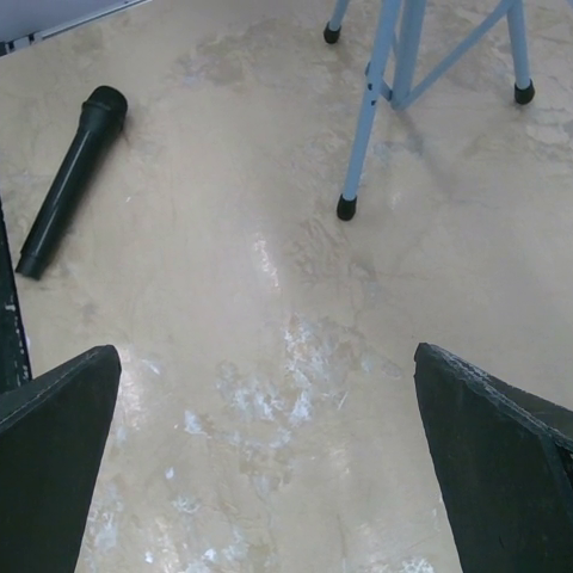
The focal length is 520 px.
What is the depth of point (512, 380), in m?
0.460
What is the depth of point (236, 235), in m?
0.544
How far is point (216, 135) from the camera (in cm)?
59.2
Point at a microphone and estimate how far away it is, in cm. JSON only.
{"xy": [69, 179], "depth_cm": 55.7}
